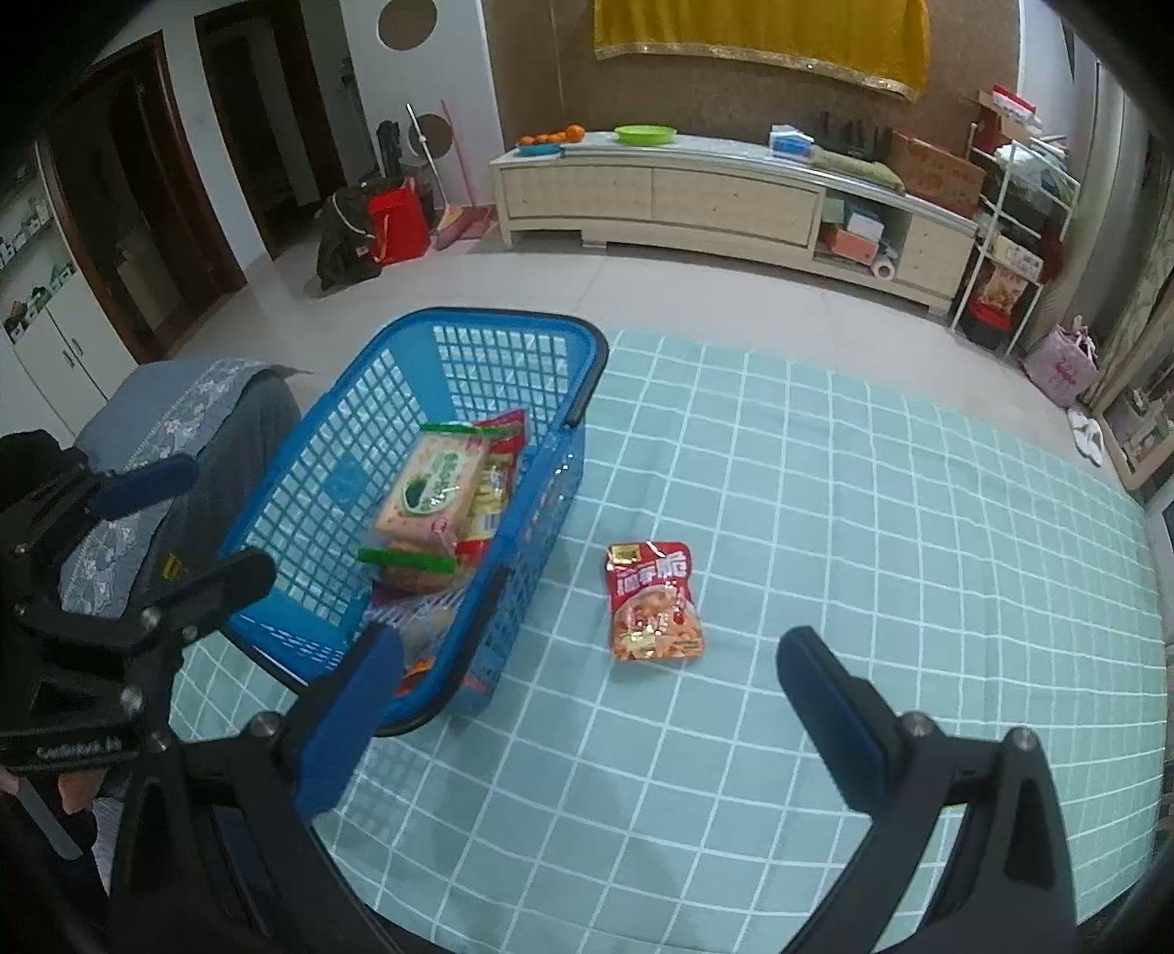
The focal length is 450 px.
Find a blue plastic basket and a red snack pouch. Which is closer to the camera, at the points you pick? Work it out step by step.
Blue plastic basket: pixel (438, 362), depth ≈ 29.6 cm
Red snack pouch: pixel (654, 614), depth ≈ 24.7 cm
Comparison: 24.7 < 29.6
Closer to the camera: red snack pouch
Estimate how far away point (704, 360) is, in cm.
37.7
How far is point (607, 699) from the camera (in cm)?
23.0
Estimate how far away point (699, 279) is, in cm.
117.7
